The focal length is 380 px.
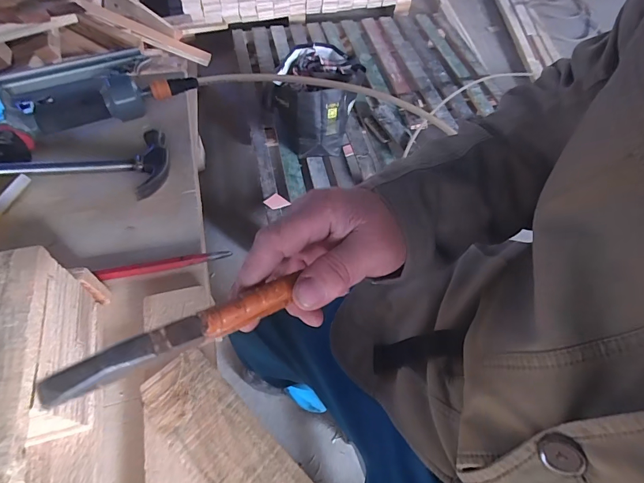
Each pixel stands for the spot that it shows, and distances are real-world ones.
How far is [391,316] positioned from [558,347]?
26.5 cm

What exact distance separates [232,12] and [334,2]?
42.8 centimetres

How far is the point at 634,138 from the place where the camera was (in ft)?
0.610

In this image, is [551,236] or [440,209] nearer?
[551,236]

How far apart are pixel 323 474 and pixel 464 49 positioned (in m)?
1.624

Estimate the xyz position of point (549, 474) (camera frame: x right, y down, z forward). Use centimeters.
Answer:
(11.6, 11.8, 19.1)

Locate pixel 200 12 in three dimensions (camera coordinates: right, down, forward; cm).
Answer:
(-47.5, -89.5, 151.6)

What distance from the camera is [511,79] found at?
1.455m

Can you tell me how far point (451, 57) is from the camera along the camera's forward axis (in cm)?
148.9

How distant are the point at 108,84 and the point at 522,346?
0.547 metres

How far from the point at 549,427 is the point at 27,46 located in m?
1.213

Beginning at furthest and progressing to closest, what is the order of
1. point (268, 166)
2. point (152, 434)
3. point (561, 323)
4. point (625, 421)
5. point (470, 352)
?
point (268, 166)
point (152, 434)
point (470, 352)
point (561, 323)
point (625, 421)

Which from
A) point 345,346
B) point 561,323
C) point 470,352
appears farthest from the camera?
point 345,346

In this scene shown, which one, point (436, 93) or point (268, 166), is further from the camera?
point (436, 93)

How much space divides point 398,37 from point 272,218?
3.474 feet

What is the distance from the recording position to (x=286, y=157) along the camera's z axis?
121.3 centimetres

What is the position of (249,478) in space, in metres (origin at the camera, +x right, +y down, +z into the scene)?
(-0.056, 0.183, 0.298)

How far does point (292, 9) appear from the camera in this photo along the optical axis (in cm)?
159.8

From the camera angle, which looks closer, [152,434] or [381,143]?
[152,434]

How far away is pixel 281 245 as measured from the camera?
242 mm

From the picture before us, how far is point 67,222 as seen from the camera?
0.448m

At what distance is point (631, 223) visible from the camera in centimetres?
19.1

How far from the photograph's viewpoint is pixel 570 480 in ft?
0.610
